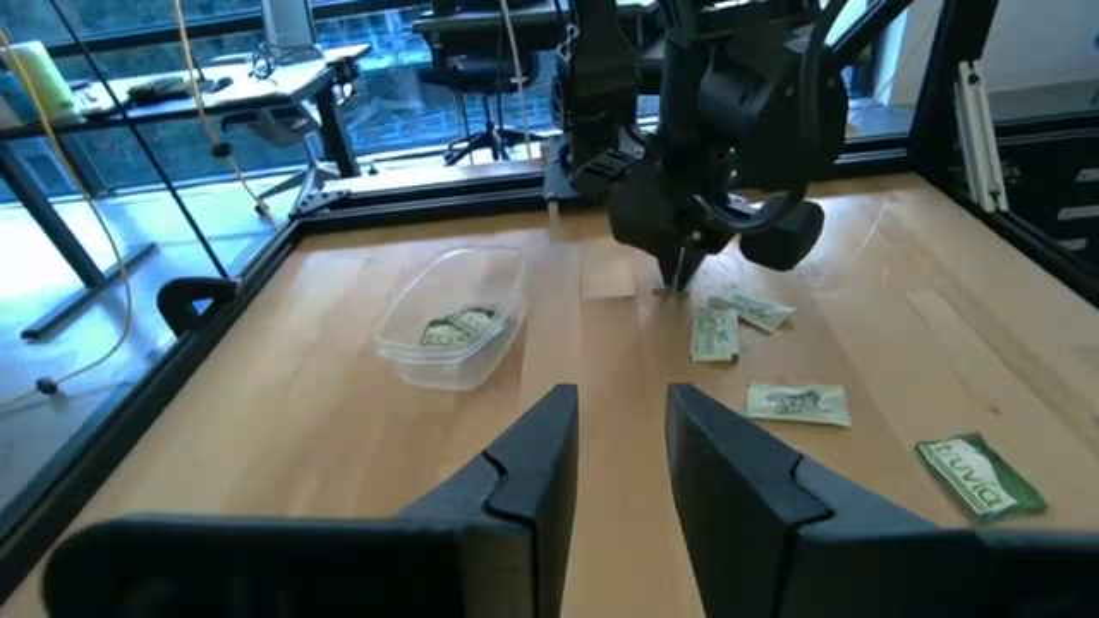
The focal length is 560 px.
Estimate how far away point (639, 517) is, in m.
0.306
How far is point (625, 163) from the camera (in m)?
0.609
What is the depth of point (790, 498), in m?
0.062
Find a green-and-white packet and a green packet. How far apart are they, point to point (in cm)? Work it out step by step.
Green-and-white packet: at (814, 402), depth ≈ 35.9 cm
Green packet: at (993, 491), depth ≈ 28.9 cm
Difference across the image ≈ 7.2 cm
Depth difference = 35.9 − 28.9 = 7.0 cm
Distance = √(difference across the image² + depth difference²) = √(7.2² + 7.0²) = 10.0 cm
